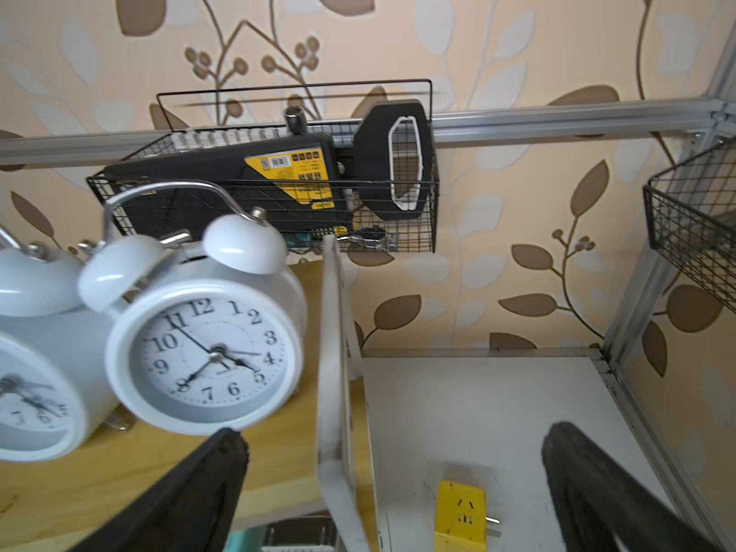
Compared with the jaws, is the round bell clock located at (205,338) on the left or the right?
Left
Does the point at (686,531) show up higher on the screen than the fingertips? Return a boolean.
False
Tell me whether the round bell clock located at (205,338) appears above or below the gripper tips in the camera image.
Above
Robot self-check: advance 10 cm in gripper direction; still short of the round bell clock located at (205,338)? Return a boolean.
False
